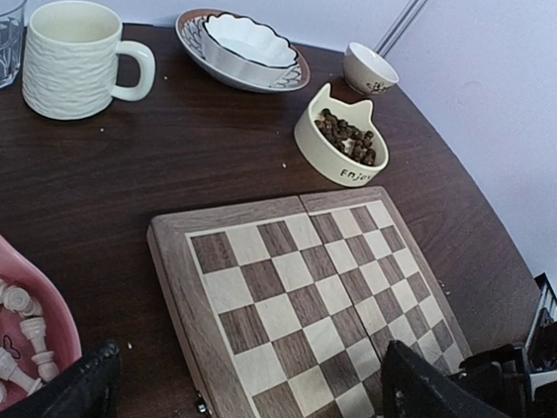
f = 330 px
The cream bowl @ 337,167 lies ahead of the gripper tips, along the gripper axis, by 29.6 cm.
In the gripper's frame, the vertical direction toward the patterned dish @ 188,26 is up.
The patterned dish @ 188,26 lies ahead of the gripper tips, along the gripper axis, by 40.2 cm.
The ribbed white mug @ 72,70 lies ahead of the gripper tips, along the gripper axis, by 20.1 cm.
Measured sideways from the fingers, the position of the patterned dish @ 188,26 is 8.8 cm to the left.
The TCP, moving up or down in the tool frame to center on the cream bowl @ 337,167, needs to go 4.6 cm down.
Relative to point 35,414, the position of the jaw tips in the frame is higher.
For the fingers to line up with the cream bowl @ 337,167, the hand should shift 9.9 cm to the right.
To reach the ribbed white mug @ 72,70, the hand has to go left.
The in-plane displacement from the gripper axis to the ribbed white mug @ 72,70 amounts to 15.5 cm to the left and 7.9 cm up.
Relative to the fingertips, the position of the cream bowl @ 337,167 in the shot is higher.
